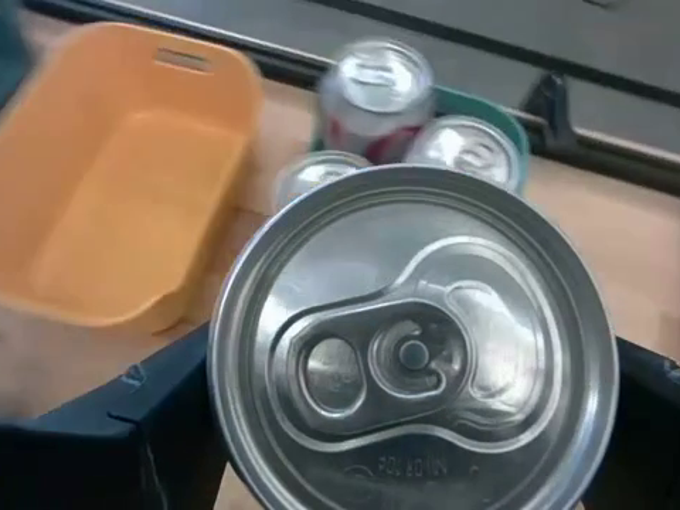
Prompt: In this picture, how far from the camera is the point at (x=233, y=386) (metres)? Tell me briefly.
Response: In camera coordinates, the point at (x=233, y=386) has a depth of 0.073 metres.

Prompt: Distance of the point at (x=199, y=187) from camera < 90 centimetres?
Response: Yes.

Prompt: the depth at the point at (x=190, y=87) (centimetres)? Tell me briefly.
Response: The range from the camera to the point at (x=190, y=87) is 35.9 centimetres.

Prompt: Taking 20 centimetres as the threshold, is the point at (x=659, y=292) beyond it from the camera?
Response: Yes.

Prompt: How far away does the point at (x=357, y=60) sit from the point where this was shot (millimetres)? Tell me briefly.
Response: The distance from the camera to the point at (x=357, y=60) is 257 millimetres.

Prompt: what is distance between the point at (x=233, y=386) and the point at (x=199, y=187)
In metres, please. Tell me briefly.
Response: Going straight from the point at (x=233, y=386) to the point at (x=199, y=187) covers 0.317 metres.

